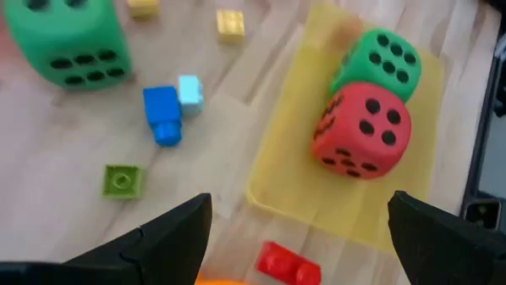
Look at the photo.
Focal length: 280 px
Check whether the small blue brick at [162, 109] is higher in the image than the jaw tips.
yes

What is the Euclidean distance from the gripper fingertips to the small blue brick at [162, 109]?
218 mm

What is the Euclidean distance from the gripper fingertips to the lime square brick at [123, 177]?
220 mm

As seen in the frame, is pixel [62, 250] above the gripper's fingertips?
no

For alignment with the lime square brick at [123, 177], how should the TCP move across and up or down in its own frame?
156 mm left, then 55 mm down

